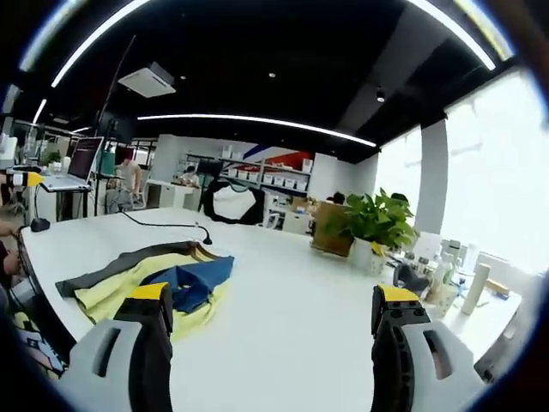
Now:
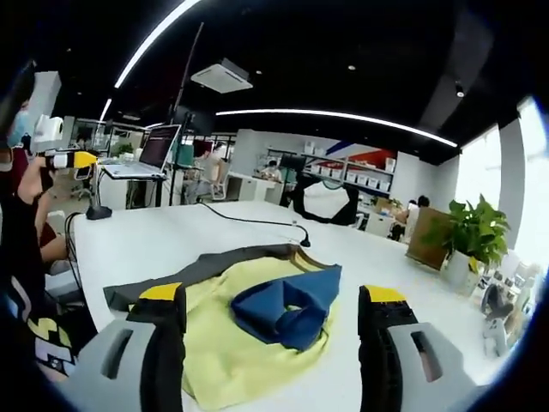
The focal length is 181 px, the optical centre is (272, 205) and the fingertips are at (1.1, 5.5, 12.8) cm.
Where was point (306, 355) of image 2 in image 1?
[192, 317]
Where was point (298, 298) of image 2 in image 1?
[188, 278]
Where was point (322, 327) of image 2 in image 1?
[207, 299]
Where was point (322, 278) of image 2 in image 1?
[213, 266]
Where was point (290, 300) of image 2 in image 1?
[182, 281]
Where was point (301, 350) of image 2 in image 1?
[188, 313]
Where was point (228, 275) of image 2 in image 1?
[140, 266]
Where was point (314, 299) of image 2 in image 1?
[200, 278]
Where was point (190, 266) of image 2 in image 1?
[113, 262]
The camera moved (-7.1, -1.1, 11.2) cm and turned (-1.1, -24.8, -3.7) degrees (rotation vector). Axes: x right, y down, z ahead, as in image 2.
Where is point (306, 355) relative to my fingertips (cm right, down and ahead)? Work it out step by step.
Same point in image 1: (192, 317)
Lens distortion: too large to triangulate
Depth ≈ 16.6 cm
Right of the camera ≈ 4.3 cm
Down from the camera ≈ 18.9 cm
Offset = (right, down, depth) - fingertips = (4.3, 18.9, 16.6) - (1.1, 5.5, 12.8) = (3.2, 13.4, 3.8) cm
Would closing now pinch that exact spot? no
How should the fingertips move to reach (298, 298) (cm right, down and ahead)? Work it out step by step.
Same point in image 1: (188, 278)
Lens distortion: large, but it mostly cancels out here
Without the rotation = (188, 278) rotated by (1.1, 24.8, 3.7) degrees = (268, 265)
Shift in y = 265 - 298 = -33 px
Pixels from centre = 265 - 205 = 60 px
Depth = (focal length · move down - pixels from centre · move ahead) / shift = (181 · (-1.1) - 60 · 11.2) / (-33) = (-199.1 - 672) / (-33) = -871.1 / (-33) = 26.4 cm
Right of the camera ≈ 4.1 cm
Down from the camera ≈ 15.1 cm
Offset = (right, down, depth) - fingertips = (4.1, 15.1, 26.4) - (1.1, 5.5, 12.8) = (3.0, 9.6, 13.6) cm
Would closing now pinch that exact spot? no
